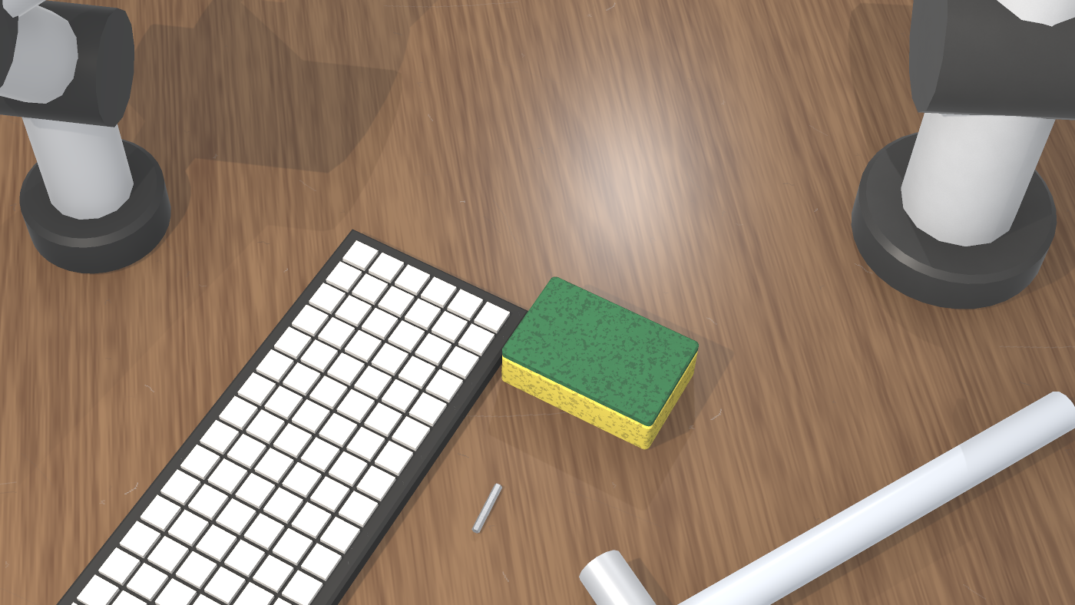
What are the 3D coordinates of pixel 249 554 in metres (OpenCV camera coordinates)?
(-0.160, 0.140, 0.928)

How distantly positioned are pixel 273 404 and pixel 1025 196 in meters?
0.489

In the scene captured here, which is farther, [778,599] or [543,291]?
[543,291]

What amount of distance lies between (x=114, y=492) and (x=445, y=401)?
0.198 metres

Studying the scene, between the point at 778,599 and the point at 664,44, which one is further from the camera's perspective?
the point at 664,44

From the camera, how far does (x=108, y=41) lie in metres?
0.941

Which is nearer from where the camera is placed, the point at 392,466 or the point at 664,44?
the point at 392,466

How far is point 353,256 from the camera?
104.9cm

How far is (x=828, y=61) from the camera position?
1.178 m

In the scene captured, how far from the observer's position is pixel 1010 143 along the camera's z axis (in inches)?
37.88

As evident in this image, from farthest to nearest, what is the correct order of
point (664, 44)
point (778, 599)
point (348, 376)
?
1. point (664, 44)
2. point (348, 376)
3. point (778, 599)

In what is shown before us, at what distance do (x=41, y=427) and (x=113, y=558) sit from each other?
0.367 ft

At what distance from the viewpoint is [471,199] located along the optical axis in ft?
3.605

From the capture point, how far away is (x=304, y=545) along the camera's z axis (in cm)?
93.2

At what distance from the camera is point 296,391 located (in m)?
0.993

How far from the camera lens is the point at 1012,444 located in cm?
97.2

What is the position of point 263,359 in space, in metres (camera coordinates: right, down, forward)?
(-0.164, 0.034, 1.002)

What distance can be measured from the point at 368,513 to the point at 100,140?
27.4cm

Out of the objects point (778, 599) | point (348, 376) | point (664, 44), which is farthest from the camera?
point (664, 44)

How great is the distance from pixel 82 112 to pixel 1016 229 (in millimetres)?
569

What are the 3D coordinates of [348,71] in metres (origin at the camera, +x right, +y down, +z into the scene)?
(-0.131, -0.160, 1.162)

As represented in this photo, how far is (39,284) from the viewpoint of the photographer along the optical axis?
105.1cm

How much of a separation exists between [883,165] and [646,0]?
9.20 inches
